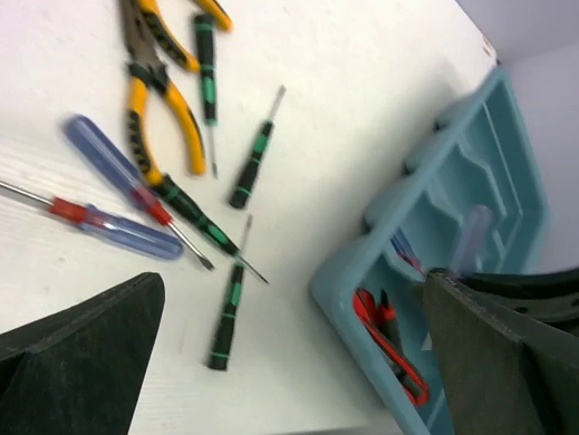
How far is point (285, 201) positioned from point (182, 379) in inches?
7.84

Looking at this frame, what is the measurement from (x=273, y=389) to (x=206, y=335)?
0.328ft

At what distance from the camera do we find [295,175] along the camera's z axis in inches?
18.55

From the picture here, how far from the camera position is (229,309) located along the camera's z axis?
39.1 centimetres

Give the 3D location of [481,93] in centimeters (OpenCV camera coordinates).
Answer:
(26.7, -17.3, 59.8)

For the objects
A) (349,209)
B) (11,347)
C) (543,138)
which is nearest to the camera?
(11,347)

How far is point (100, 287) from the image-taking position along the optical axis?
1.077ft

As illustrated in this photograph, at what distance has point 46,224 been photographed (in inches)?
12.11

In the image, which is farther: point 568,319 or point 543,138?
point 543,138

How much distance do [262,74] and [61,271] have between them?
0.267 metres

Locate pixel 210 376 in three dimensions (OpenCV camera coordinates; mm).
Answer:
(-70, 141, 384)

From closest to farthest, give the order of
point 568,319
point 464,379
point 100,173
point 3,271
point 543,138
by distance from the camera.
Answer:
point 464,379 → point 568,319 → point 3,271 → point 100,173 → point 543,138

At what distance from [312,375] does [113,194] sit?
27.8 centimetres

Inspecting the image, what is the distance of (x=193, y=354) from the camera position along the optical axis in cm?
37.5

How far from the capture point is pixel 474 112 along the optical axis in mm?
574

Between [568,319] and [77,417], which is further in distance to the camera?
[568,319]

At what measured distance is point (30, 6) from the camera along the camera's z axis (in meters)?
0.314

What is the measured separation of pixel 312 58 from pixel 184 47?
0.167 meters

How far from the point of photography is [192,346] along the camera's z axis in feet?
1.228

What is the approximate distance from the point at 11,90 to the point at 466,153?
21.63 inches

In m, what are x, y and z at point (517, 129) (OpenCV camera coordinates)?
(0.362, -0.140, 0.679)

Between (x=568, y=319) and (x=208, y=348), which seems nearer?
(x=568, y=319)

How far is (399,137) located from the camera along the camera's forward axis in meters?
0.613
